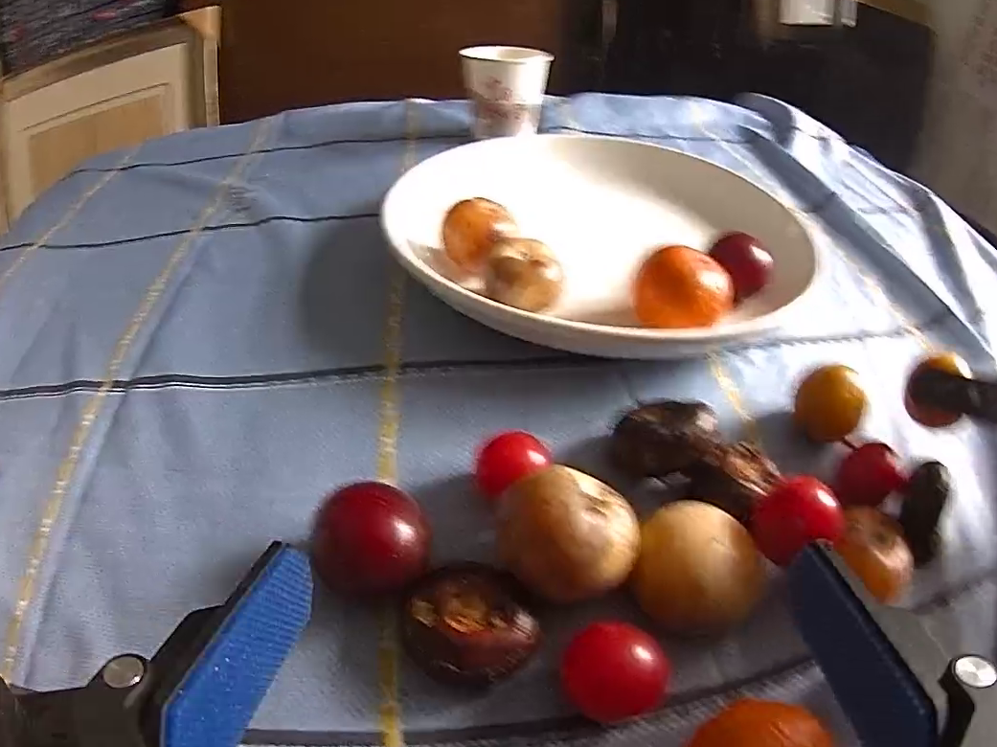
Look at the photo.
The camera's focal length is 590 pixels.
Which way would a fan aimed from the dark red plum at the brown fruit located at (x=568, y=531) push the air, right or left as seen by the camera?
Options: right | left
right
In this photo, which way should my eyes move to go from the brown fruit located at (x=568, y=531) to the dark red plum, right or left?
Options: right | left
left
